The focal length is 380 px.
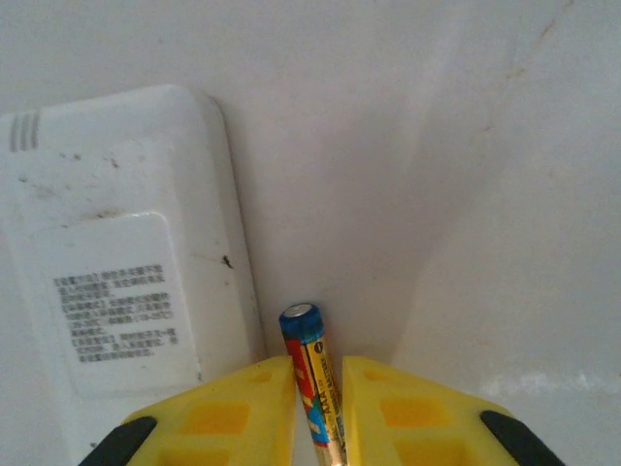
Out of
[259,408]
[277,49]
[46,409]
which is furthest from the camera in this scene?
[46,409]

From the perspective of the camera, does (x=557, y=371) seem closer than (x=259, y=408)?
No

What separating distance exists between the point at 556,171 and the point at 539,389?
0.052 m

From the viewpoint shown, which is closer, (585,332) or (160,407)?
(160,407)

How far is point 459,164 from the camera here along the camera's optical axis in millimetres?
85

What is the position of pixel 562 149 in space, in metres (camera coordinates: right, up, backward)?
(0.054, 0.018, -0.081)

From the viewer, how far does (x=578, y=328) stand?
0.285 ft

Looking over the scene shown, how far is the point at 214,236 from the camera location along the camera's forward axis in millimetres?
84

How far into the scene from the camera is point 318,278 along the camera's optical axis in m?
0.095

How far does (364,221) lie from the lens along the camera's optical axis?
9.1 cm

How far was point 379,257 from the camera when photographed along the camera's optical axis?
0.092 meters

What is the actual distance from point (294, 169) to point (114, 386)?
0.222 feet

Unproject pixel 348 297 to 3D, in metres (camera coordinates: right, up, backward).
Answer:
(0.009, -0.016, -0.095)

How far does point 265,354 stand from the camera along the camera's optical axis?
0.100 m

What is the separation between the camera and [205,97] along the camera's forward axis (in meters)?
0.088

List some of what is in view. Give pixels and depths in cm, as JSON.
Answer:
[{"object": "battery", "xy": [310, 354], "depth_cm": 9.2}, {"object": "white remote control", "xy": [126, 243], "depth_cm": 8.4}]

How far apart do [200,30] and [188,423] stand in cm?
8.3

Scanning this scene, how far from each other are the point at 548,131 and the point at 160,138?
0.083m
